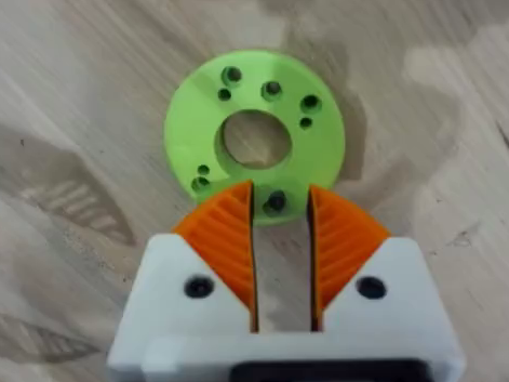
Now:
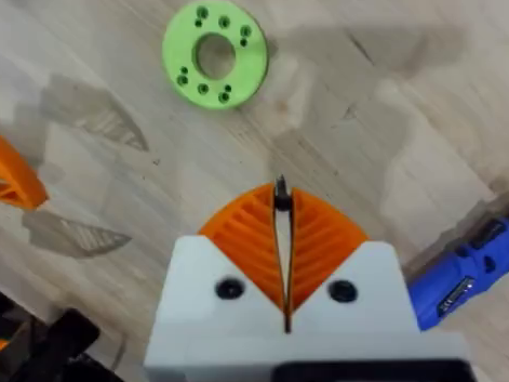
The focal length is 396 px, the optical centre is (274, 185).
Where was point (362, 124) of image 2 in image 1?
[479, 256]
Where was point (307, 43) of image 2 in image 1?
[424, 128]
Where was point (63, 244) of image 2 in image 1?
out of view
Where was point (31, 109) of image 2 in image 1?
out of view
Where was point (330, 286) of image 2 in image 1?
on the gripper
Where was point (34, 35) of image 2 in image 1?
out of view
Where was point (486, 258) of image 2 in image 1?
out of view
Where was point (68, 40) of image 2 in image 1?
[10, 64]
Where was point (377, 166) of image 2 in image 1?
[484, 311]
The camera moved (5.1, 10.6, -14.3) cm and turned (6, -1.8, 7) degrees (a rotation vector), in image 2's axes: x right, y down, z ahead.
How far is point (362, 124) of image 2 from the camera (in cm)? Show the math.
In image 1: (479, 256)
Lens distortion: small
Corrected for the turn = (479, 256) rotated by (-6, 1.8, -7) degrees = (510, 274)
Parallax in y = 274 − 124 = 150 px
Pixels from centre = 274 − 185 = 89 px
Depth = (focal length × move down − pixels from centre × move ahead) ÷ parallax = (396 × 10.6 − 89 × (-14.3)) ÷ 150 = (4197.6 − (-1272.7)) ÷ 150 = 5470.3 ÷ 150 = 36.5 cm
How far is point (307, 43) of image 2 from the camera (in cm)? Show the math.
In image 1: (424, 128)
Lens distortion: small
Corrected for the turn = (424, 128) rotated by (-6, 1.8, -7) degrees = (431, 151)
Parallax in x = 431 − 307 = 124 px
Pixels from centre = 431 − 274 = 157 px
Depth = (focal length × move right − pixels from centre × move ahead) ÷ parallax = (396 × 5.1 − 157 × (-14.3)) ÷ 124 = (2019.6 − (-2245.1)) ÷ 124 = 4264.7 ÷ 124 = 34.4 cm
